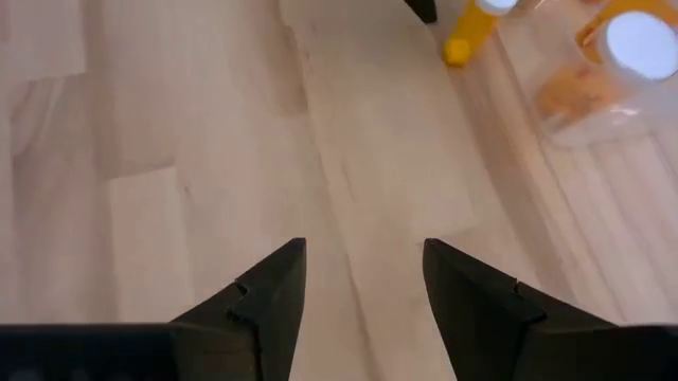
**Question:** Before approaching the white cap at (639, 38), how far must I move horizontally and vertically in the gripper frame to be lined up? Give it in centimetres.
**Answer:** 16.5cm right, 7.0cm up

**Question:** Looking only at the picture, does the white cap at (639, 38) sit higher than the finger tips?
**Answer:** yes

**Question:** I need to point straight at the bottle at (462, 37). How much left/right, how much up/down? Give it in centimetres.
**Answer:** 7.7cm right, 7.4cm up

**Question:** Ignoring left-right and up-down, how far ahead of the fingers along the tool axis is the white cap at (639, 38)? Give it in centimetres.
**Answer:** 12.1cm

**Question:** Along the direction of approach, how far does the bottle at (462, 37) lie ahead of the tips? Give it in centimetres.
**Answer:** 16.8cm

